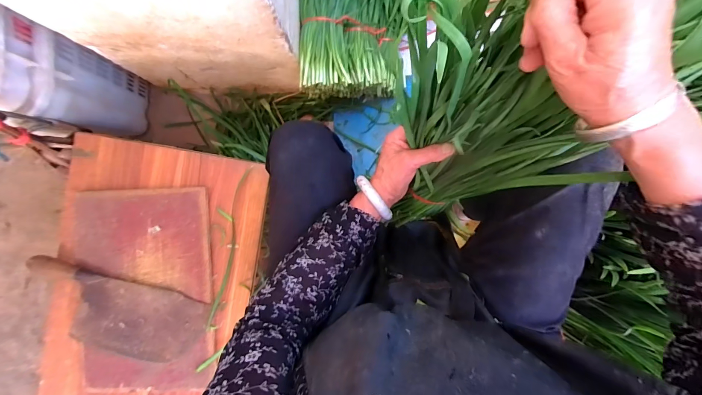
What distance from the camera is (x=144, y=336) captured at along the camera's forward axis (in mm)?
591

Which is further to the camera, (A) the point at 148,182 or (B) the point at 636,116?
(A) the point at 148,182

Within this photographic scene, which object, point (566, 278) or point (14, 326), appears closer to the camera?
point (566, 278)

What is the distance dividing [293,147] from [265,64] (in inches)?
14.81

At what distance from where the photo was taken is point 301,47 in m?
0.694

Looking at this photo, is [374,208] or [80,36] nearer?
[374,208]

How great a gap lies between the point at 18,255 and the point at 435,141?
53.02 inches

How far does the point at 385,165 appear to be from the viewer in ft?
1.364

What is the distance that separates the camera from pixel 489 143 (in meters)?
0.374

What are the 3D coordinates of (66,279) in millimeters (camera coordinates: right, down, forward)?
(-564, 162, 619)

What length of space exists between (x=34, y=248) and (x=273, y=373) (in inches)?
46.11

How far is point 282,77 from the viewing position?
78.2cm

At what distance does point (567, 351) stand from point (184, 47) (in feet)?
2.486

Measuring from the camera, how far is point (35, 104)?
1.960 ft

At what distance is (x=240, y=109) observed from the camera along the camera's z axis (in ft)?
2.977

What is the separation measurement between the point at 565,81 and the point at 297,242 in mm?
331

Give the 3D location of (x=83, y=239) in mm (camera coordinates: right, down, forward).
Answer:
(-535, 84, 628)

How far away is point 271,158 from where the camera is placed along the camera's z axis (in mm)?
448

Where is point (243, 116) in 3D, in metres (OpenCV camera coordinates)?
(-0.303, -0.227, 0.905)

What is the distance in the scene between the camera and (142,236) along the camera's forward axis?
1.971ft

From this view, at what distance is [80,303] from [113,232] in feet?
0.501

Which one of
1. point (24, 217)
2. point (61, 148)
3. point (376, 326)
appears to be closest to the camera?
point (376, 326)

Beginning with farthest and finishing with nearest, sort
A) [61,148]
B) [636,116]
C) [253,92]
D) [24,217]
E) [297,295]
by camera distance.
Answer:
1. [24,217]
2. [253,92]
3. [61,148]
4. [297,295]
5. [636,116]
